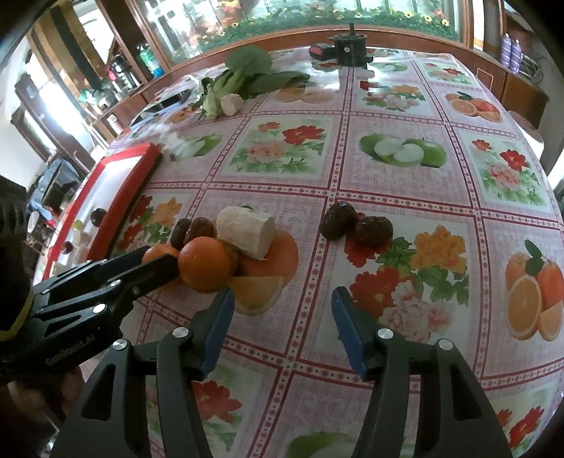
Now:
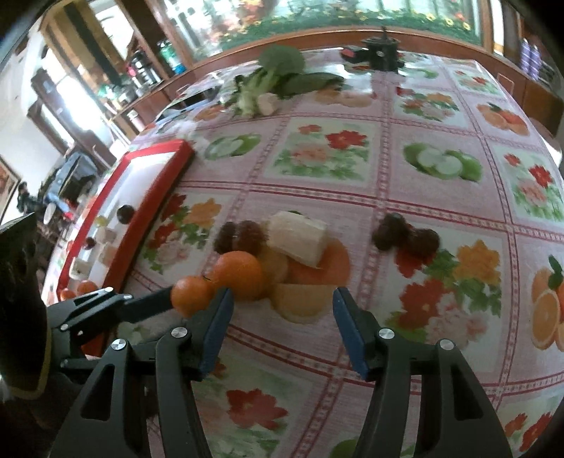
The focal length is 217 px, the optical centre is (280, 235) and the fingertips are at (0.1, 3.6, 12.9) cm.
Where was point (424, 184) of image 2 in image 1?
[381, 173]
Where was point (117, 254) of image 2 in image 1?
[89, 256]
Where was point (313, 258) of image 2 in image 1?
[257, 250]
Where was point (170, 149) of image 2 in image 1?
[139, 152]
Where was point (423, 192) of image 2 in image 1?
[379, 181]
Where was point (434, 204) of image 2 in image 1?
[390, 192]
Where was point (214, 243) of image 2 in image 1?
[170, 240]
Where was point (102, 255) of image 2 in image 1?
[77, 258]
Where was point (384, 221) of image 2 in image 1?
[331, 211]
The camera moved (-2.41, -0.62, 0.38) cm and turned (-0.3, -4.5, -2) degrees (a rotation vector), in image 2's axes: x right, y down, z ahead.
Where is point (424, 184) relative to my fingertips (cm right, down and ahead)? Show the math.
In image 1: (381, 173)
Lens distortion: too large to triangulate
Estimated depth ≈ 14.7 cm
Right of the camera ≈ 12.0 cm
Down from the camera ≈ -4.2 cm
From the fingertips = (right, down, depth) − fingertips = (12.0, -4.2, 14.7) − (0.1, 3.6, 12.9) = (11.9, -7.8, 1.8) cm
Would closing now pinch that exact spot? no
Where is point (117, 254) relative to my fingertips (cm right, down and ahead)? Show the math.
In image 1: (89, 256)
Lens distortion: too large to triangulate
Estimated depth ≈ 17.7 cm
Right of the camera ≈ -16.8 cm
Down from the camera ≈ 2.0 cm
From the fingertips = (right, down, depth) − fingertips = (-16.8, 2.0, 17.7) − (0.1, 3.6, 12.9) = (-16.9, -1.6, 4.8) cm
Would closing now pinch that exact spot? no
